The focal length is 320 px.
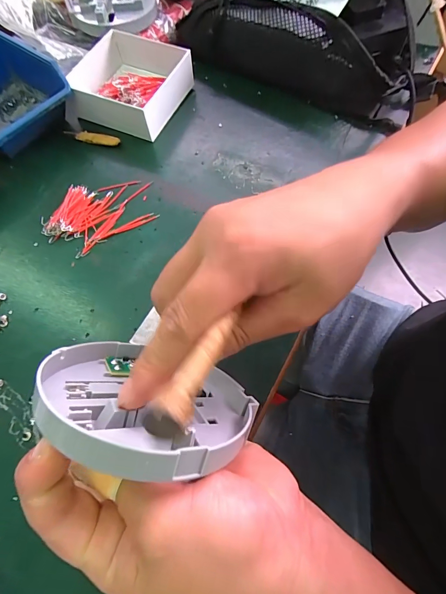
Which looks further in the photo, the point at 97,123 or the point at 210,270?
the point at 97,123

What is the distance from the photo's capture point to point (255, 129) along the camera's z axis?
1.191 feet

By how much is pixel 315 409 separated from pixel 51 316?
30.8cm

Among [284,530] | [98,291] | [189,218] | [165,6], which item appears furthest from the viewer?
[165,6]

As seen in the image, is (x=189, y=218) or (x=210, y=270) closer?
(x=210, y=270)

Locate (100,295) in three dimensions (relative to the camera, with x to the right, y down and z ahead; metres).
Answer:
(-0.110, -0.002, 0.285)

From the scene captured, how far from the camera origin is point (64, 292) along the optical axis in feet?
0.94

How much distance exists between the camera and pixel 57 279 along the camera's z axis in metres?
0.29

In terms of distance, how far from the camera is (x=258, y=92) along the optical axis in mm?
392

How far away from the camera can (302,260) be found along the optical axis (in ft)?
0.44

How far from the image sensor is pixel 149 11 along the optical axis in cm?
38.9

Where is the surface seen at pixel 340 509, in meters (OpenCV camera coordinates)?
(0.119, 0.214, 0.320)

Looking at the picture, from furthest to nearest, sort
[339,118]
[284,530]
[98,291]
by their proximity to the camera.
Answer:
[339,118] → [98,291] → [284,530]

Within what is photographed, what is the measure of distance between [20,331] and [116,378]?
14.8 cm

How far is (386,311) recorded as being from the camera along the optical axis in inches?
16.07

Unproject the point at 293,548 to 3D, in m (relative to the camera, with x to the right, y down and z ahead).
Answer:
(0.029, 0.103, 0.130)

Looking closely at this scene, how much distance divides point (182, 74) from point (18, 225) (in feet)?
0.80

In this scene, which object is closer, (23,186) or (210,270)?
(210,270)

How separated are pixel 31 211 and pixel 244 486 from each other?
1.087 feet

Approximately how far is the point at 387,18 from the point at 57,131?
15.94 inches

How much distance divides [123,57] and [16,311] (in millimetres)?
345

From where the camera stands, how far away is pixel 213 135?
0.36m

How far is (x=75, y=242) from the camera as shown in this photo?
1.008 feet
